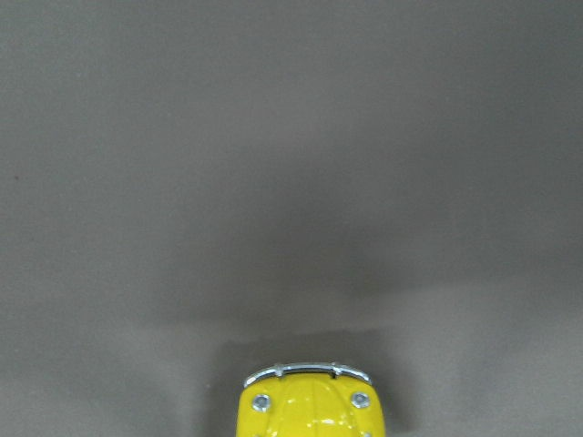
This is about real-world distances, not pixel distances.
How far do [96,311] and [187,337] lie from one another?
0.03 meters

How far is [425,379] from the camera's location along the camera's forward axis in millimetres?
159

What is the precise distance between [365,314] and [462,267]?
4.1 cm

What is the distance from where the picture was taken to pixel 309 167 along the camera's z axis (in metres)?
0.15

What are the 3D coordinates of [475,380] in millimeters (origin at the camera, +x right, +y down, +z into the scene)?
(70, 61, 161)

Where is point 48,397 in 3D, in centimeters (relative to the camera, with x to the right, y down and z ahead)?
(-8.5, 6.2, 14.8)

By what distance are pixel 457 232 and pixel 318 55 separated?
84 millimetres

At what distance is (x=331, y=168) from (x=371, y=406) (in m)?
0.08

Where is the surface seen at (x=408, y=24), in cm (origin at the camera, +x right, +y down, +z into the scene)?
(4.3, -7.3, 15.7)

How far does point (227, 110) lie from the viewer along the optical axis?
15.1cm

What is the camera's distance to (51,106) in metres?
0.15

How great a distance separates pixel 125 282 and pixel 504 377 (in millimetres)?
146

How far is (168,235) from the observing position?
0.494 feet

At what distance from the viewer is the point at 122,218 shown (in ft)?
0.49

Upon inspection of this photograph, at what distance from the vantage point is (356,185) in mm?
156

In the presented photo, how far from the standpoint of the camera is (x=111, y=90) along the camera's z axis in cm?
14.8

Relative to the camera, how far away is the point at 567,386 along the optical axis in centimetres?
16.4

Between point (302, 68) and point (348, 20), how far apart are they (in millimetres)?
25
